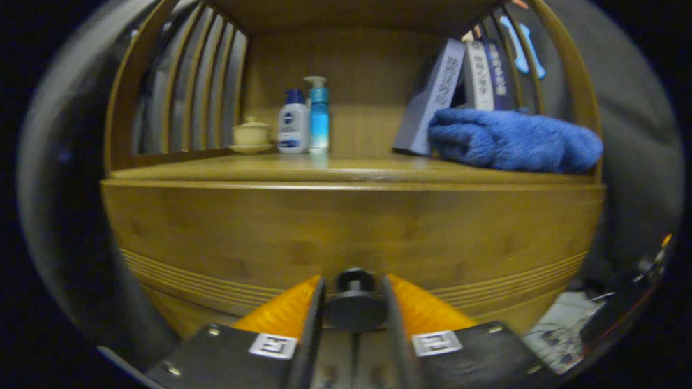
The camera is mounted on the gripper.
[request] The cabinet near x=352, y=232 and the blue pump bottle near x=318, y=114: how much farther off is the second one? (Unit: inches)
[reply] 10
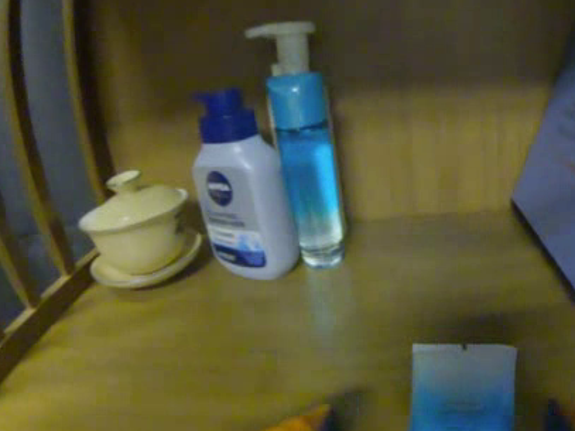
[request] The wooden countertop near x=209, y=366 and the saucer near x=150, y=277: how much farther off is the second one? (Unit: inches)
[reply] 3
